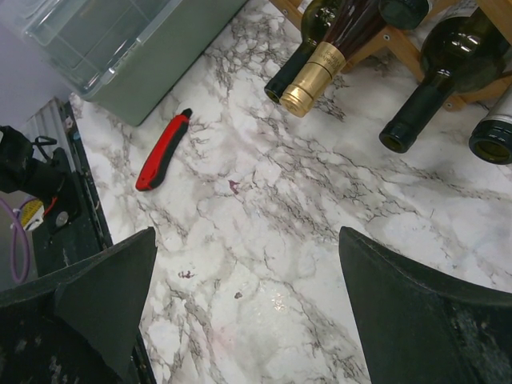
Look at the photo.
Does the red box cutter measure less than 0.6 inches from side to side? (yes/no) no
Which has the lower depth value, the red box cutter or the wine bottle at <318, 15>? the wine bottle
